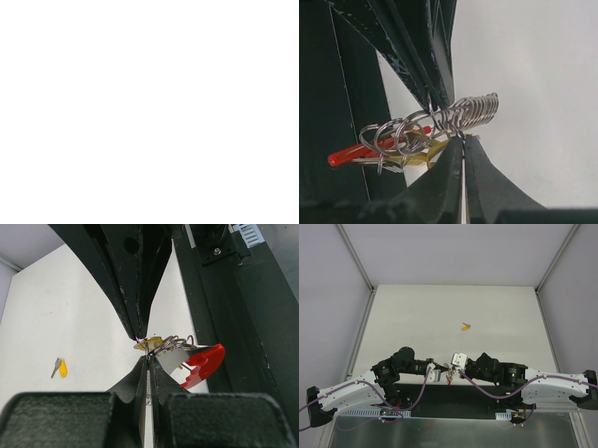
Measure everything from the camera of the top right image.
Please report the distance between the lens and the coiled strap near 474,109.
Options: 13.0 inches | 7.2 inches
7.2 inches
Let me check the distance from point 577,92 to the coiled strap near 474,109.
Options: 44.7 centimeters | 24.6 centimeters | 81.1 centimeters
24.6 centimeters
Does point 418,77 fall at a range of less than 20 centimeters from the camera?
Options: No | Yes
Yes
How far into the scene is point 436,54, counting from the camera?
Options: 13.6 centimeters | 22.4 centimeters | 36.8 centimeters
13.6 centimeters
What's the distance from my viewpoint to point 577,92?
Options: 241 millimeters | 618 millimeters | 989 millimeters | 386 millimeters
386 millimeters
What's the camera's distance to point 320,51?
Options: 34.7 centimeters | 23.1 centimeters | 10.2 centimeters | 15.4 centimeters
34.7 centimeters
